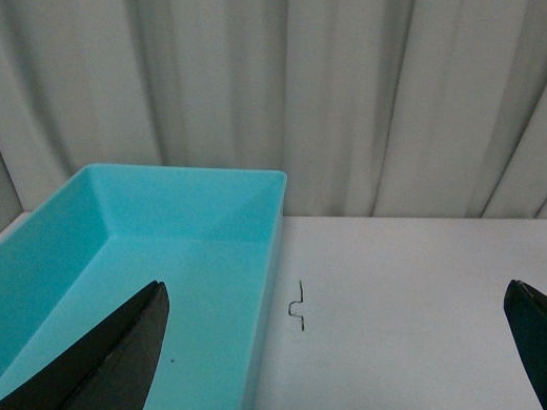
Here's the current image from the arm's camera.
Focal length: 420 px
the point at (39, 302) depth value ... 44 cm
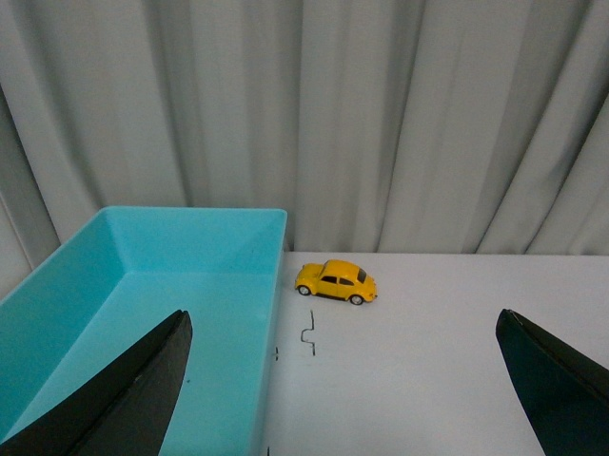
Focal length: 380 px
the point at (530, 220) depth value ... 56 cm
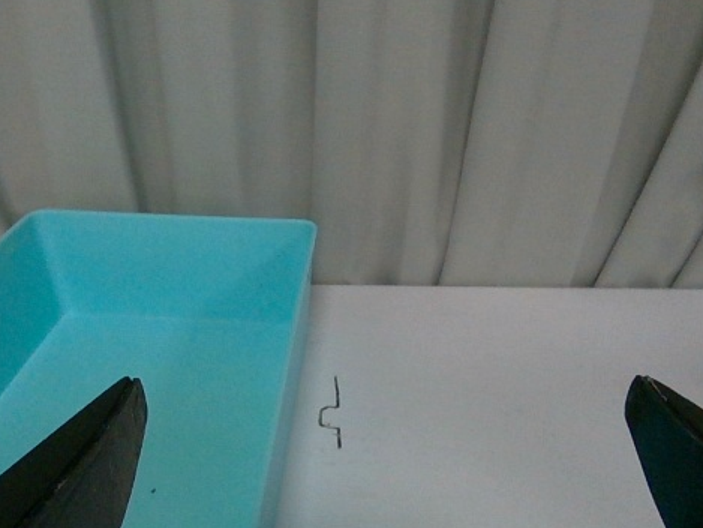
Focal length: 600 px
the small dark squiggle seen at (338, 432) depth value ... 43 cm
